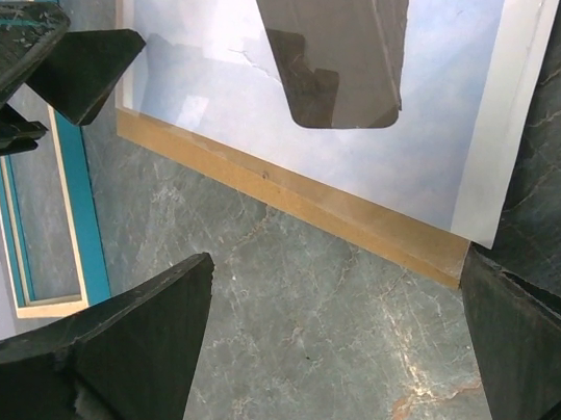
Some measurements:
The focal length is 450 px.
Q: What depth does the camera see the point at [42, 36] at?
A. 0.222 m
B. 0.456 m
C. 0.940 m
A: A.
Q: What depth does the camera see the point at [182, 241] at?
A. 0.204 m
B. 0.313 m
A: B.
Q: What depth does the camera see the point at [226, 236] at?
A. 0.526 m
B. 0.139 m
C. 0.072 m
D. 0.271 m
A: D.
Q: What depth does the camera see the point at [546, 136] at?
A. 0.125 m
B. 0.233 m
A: A.
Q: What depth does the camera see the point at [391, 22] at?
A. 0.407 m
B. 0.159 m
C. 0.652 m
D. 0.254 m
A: B.
